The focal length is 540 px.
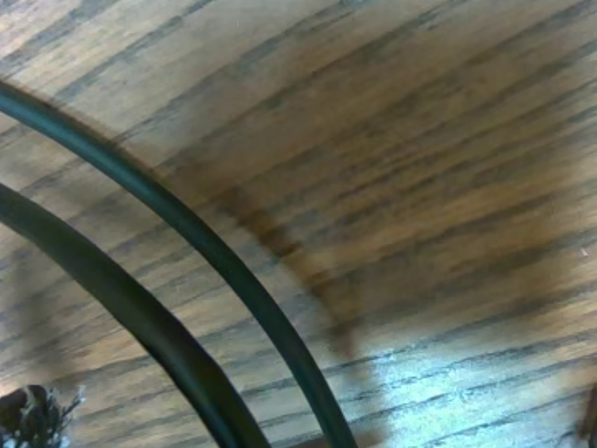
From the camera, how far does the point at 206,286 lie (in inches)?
3.82

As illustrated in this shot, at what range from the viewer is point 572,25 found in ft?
0.251

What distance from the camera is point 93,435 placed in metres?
0.111

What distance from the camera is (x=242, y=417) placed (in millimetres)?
98

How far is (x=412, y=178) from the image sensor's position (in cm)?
8.7

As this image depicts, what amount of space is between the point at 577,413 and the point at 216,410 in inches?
2.60

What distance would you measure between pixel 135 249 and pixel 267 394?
3.6 cm

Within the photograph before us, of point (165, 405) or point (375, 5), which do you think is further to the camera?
point (165, 405)

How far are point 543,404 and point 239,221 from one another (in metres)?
0.065

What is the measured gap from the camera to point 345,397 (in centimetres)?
10.1

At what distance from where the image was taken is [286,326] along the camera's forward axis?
96 millimetres

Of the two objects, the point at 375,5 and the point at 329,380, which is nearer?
the point at 375,5

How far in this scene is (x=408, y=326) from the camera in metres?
0.095

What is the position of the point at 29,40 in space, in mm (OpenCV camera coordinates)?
(-43, -29, 88)

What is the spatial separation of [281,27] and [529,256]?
0.055m

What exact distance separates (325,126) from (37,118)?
0.156 feet

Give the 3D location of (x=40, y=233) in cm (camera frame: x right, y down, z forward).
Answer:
(-4.4, 0.2, 9.5)

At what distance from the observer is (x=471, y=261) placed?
0.294 ft

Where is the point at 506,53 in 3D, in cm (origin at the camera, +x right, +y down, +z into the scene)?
(3.1, -2.6, 7.9)
